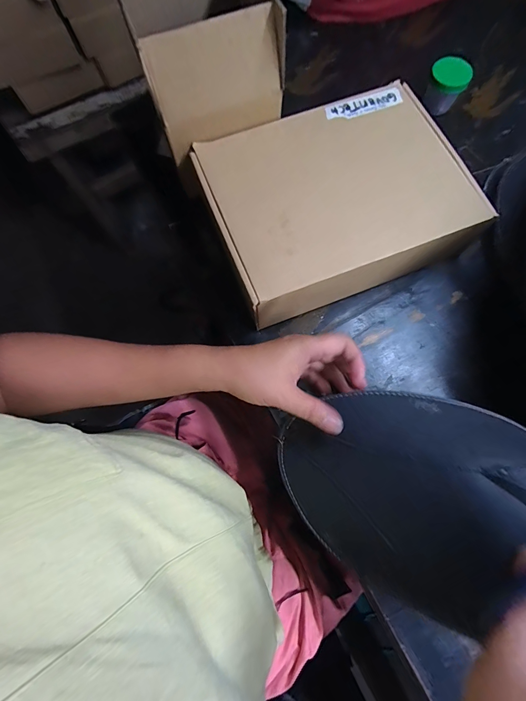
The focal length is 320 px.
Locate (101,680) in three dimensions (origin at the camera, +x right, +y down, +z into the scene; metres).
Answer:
(-0.072, 0.146, 0.143)

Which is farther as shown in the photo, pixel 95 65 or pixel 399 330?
pixel 95 65

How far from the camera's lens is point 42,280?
4.540ft

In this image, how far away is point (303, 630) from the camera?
386mm

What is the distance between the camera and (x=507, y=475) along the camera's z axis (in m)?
0.226

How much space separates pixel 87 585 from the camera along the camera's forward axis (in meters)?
0.164

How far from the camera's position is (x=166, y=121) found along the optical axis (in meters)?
0.324

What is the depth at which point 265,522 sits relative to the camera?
1.441 feet

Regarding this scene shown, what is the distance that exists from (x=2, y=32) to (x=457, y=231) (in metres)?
0.932

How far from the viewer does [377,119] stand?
0.372 metres

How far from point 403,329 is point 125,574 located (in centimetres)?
34.5

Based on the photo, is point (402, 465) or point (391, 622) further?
point (391, 622)

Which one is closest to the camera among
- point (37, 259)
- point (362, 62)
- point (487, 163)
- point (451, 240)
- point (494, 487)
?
point (494, 487)

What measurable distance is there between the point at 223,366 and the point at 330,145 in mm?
278

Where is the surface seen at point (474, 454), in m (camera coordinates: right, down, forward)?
(0.159, 0.078, 0.243)

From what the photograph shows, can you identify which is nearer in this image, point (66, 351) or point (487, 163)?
point (66, 351)

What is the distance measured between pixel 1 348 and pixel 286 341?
248 millimetres

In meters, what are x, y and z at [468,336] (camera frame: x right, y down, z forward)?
(0.234, -0.017, 0.369)

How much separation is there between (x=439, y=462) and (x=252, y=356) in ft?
0.559

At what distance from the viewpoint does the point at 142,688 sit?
0.152 metres

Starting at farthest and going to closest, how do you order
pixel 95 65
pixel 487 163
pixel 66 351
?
pixel 95 65 → pixel 487 163 → pixel 66 351

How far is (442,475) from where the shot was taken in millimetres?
243

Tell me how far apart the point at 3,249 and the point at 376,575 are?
5.514 ft
